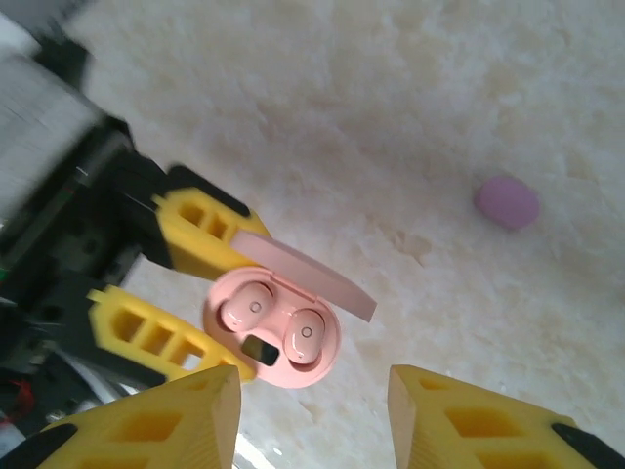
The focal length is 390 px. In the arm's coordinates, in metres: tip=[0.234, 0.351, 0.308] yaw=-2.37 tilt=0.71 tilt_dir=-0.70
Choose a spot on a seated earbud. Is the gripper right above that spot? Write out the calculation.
Seated earbud: at (307, 326)
Where the gripper would land: (327, 365)
Gap right in the image: about -0.007 m
Gap up in the image: about 0.015 m
Image right, in the arm's axes = (cos(yaw), sin(yaw)) = (cos(-2.37), sin(-2.37)) = (-0.717, -0.697)
Image up, in the arm's axes = (-sin(yaw), cos(yaw)) = (0.697, -0.717)
Move = gap right * image right + gap up * image up = -0.007 * (-0.717, -0.697) + 0.015 * (0.697, -0.717) = (0.015, -0.006) m
Target = tip + move = (0.234, 0.351) + (0.015, -0.006) = (0.249, 0.345) m
Distance to move = sqrt(0.015^2 + (-0.006)^2) = 0.016 m
Lined up (within 0.02 m)? 0.016 < 0.02, so yes
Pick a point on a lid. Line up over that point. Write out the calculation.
Lid: at (291, 264)
Where the gripper would land: (327, 365)
Gap right in the image: about -0.010 m
Gap up in the image: about 0.035 m
Image right, in the arm's axes = (cos(yaw), sin(yaw)) = (cos(-2.37), sin(-2.37)) = (-0.717, -0.697)
Image up, in the arm's axes = (-sin(yaw), cos(yaw)) = (0.697, -0.717)
Move = gap right * image right + gap up * image up = -0.010 * (-0.717, -0.697) + 0.035 * (0.697, -0.717) = (0.032, -0.018) m
Target = tip + move = (0.234, 0.351) + (0.032, -0.018) = (0.266, 0.333) m
Distance to move = sqrt(0.032^2 + (-0.018)^2) = 0.037 m
Lined up before the move (within 0.02 m)? 0.037 >= 0.02, so no
